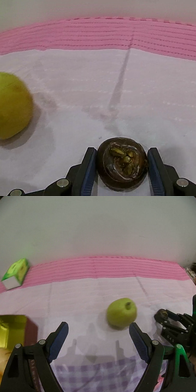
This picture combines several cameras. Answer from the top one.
How much is the width of the dark brown fruit at pixel 121,167? -> 33mm.
Camera distance of the dark brown fruit at pixel 121,167? -> 94mm.
